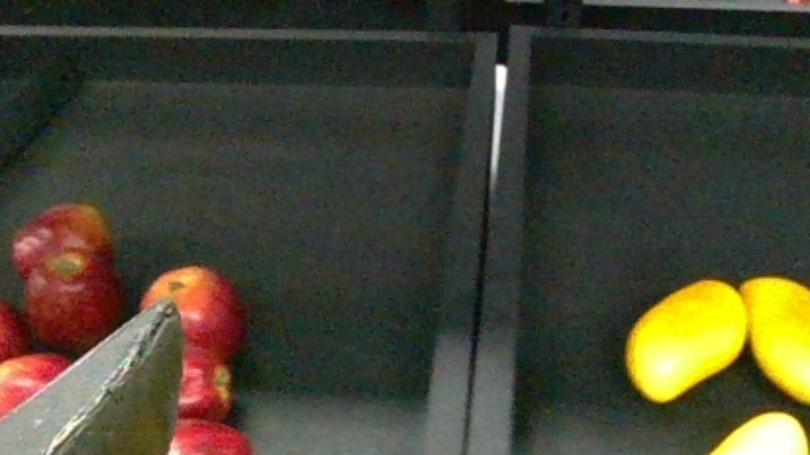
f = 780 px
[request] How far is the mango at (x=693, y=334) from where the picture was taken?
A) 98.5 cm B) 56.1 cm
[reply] B
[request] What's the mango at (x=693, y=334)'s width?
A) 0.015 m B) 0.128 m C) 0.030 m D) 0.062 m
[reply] D
